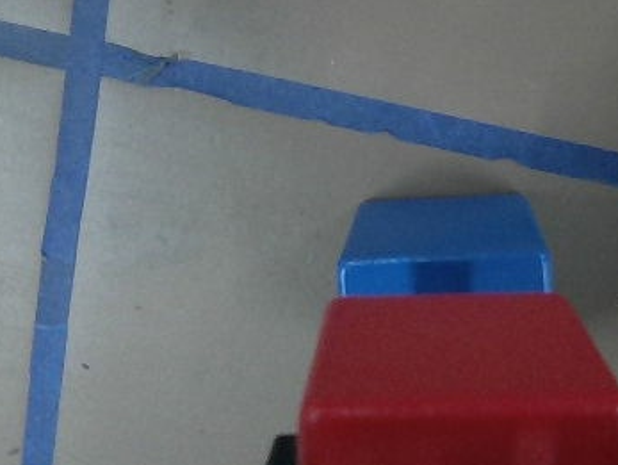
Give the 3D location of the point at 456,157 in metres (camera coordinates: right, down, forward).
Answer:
(0.042, -0.021, 0.229)

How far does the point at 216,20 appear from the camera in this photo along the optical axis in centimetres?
22.8

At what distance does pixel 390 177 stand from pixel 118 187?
0.08 meters

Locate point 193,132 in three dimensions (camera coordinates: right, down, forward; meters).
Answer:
(-0.033, -0.029, 0.239)

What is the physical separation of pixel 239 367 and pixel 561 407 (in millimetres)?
153

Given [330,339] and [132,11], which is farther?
[132,11]

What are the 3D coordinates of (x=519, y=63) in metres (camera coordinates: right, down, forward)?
(0.057, -0.046, 0.219)

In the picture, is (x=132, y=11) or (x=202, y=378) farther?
(x=202, y=378)

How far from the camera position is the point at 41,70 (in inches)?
9.45

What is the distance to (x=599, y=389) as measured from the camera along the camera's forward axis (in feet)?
0.40

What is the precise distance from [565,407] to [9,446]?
21.3cm

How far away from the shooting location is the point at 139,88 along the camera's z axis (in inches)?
9.34

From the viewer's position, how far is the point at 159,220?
24.9 cm

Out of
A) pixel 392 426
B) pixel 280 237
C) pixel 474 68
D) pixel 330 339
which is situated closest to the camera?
pixel 392 426

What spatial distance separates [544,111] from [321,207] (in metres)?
0.07

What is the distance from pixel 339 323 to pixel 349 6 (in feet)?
0.34

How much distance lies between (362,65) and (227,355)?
9.9 centimetres

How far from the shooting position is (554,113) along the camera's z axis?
22.2 centimetres

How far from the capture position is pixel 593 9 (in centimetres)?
21.1

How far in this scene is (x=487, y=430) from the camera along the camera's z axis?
0.12 metres

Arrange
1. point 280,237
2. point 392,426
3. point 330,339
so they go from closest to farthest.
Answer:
point 392,426 < point 330,339 < point 280,237

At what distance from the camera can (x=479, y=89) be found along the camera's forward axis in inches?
8.77
